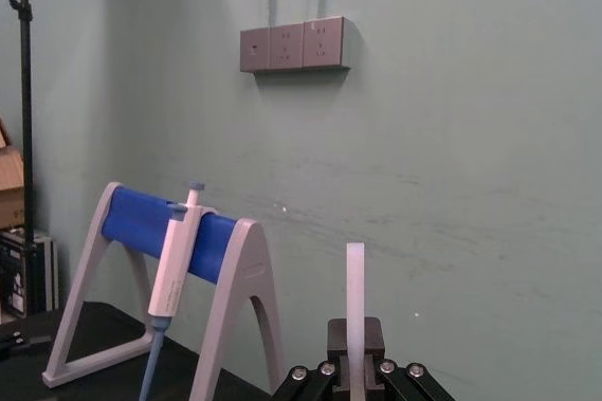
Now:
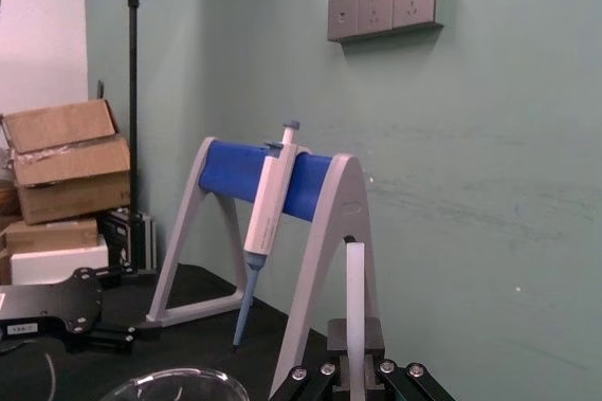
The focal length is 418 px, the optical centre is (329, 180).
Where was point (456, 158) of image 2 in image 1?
[362, 193]
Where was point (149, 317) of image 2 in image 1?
[46, 376]
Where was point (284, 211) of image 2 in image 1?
[189, 271]
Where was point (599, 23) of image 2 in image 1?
[480, 83]
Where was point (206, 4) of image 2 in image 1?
[112, 16]
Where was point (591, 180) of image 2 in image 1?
[475, 220]
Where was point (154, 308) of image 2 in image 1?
[52, 364]
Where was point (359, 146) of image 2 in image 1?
[271, 176]
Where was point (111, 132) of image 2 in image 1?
[1, 145]
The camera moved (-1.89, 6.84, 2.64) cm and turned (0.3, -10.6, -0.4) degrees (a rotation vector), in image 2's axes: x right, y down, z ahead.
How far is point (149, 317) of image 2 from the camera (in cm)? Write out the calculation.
Same point in image 1: (46, 376)
Lens distortion: small
With the camera's turn undone = (46, 376) rotated by (-0.3, 10.6, 0.4) degrees = (146, 358)
Shift in y = 358 - 317 = 41 px
Pixels from centre = 358 - 180 = 178 px
Depth = (focal length * move down - pixels from centre * move ahead) / shift = (418 * 6.84 - 178 * 2.64) / 41 = (2859.12 - 469.92) / 41 = 2389.2 / 41 = 58.3 cm
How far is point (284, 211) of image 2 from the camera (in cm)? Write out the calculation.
Same point in image 1: (189, 271)
Lens distortion: small
With the camera's turn undone = (189, 271) rotated by (-0.3, 10.6, 0.4) degrees = (270, 269)
Shift in y = 269 - 211 = 58 px
Pixels from centre = 269 - 180 = 89 px
Depth = (focal length * move down - pixels from centre * move ahead) / shift = (418 * 6.84 - 89 * 2.64) / 58 = (2859.12 - 234.96) / 58 = 2624.16 / 58 = 45.2 cm
